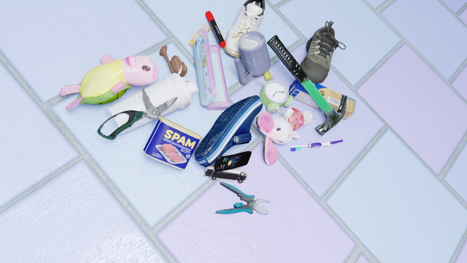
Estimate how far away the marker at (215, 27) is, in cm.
103.3
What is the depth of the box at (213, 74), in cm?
93.9
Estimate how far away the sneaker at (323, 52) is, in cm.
104.7
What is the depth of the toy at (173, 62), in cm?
94.0
